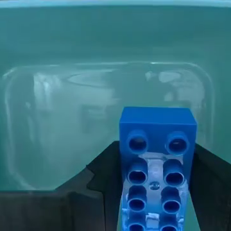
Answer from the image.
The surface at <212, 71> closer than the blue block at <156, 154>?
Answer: No.
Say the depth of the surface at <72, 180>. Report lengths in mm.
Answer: Maybe 68 mm.
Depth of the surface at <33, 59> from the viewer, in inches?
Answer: Around 6.5 in.
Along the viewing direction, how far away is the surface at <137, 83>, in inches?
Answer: Approximately 6.7 in.
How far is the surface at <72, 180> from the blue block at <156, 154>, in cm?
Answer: approx 3.6 cm
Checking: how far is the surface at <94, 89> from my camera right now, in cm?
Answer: 17.1 cm from the camera.
